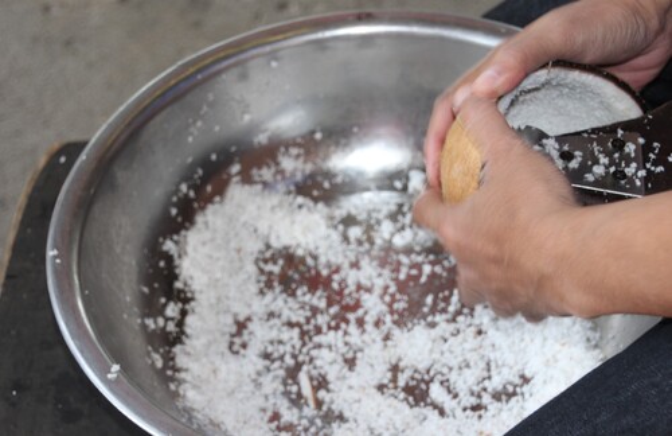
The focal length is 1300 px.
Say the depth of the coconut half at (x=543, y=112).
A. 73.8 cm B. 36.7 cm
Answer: A
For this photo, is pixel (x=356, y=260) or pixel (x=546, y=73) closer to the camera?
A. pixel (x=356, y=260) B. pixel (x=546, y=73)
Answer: B
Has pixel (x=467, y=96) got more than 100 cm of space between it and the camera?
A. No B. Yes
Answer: A
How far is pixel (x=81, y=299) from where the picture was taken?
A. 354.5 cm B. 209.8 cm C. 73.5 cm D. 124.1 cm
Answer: C
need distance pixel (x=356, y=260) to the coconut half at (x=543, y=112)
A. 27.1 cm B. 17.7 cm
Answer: B
